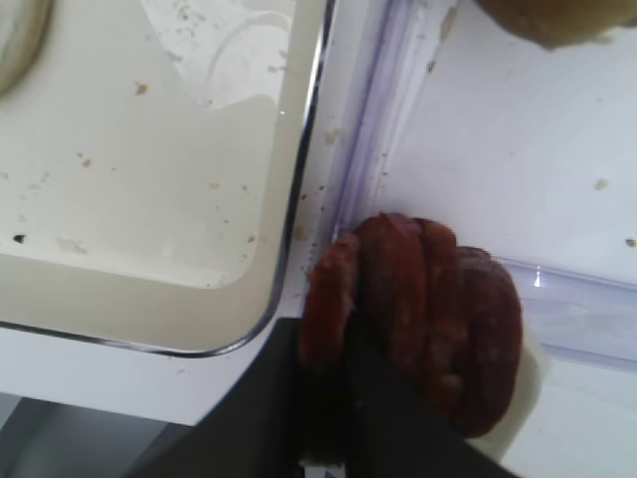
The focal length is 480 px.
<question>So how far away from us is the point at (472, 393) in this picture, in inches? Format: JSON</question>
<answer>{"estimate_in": 4.3}</answer>
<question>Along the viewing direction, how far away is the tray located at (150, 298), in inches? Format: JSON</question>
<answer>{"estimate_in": 6.6}</answer>
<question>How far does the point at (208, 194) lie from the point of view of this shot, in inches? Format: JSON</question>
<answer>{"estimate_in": 6.2}</answer>
